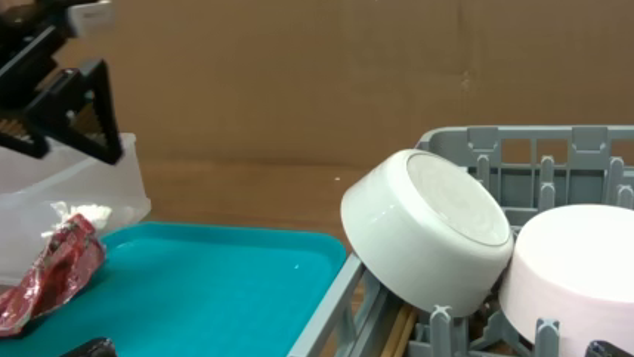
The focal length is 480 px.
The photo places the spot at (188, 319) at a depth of 420 mm.
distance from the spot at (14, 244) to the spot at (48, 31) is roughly 274 mm
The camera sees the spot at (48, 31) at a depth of 327 mm.
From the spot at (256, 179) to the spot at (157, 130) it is 249 mm.
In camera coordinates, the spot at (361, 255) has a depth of 279 mm.
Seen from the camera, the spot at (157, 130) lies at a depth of 847 mm.
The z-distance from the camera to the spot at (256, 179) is 705 mm.
